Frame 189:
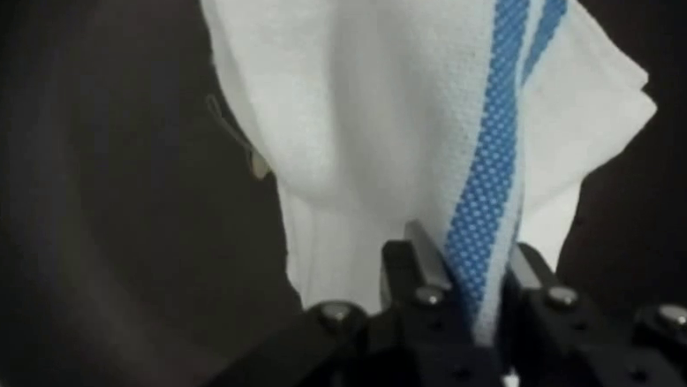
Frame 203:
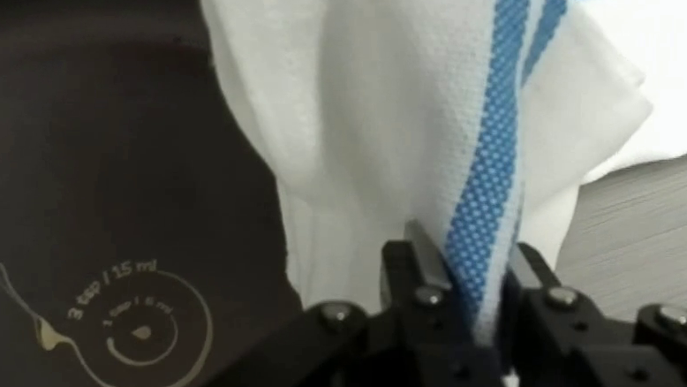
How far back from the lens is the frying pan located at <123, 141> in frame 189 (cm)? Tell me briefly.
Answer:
Depth: 26.9 centimeters.
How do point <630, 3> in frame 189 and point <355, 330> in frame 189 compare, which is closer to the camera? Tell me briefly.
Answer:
Point <355, 330> in frame 189 is the nearer one.
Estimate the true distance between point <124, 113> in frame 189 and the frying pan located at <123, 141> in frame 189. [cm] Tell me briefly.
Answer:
1.2 centimeters or so.
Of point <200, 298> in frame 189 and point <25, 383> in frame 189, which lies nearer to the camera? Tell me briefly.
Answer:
Point <25, 383> in frame 189 is closer to the camera.
